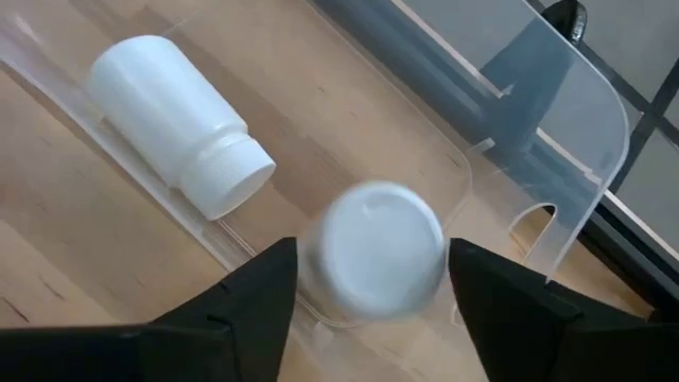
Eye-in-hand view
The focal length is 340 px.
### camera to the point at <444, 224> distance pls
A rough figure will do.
Approximately 0.18 meters.

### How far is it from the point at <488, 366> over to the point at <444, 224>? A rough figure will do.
Approximately 0.11 meters.

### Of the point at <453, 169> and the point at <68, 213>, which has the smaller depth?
The point at <68, 213>.

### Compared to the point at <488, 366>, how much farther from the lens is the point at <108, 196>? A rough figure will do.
Approximately 0.07 meters.

